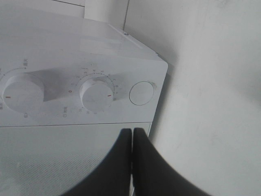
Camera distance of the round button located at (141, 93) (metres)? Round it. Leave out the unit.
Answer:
0.27
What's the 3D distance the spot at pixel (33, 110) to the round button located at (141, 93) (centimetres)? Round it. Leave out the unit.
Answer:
13
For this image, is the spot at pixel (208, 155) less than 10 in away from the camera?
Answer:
yes
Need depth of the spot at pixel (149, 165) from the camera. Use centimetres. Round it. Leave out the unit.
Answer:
8
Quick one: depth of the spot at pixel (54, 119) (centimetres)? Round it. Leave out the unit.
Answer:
24
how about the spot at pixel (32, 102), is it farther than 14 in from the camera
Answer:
no
